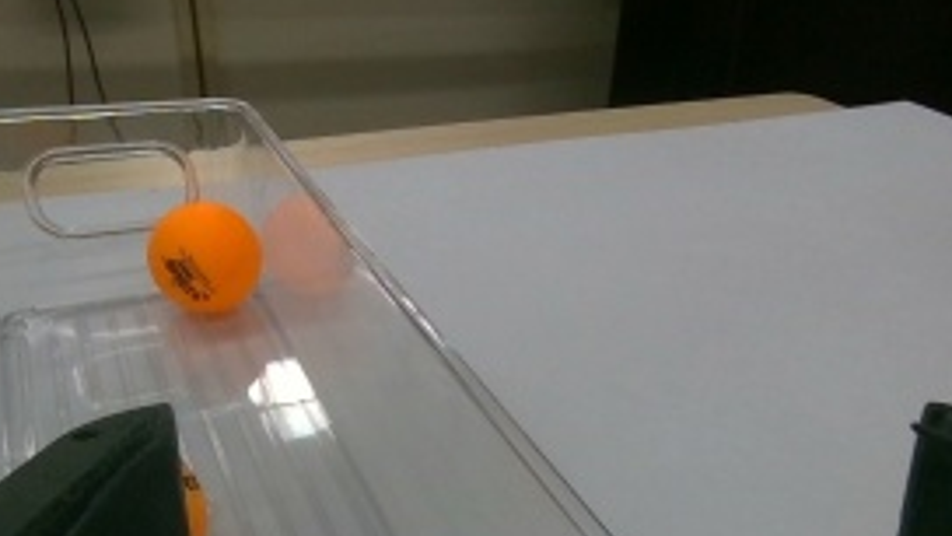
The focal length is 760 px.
For a two-finger grasp, how wide is the orange ball seen at (201, 243)?
Answer:
0.038 m.
Depth reading at the orange ball seen at (201, 243)?
Answer:
0.264 m.
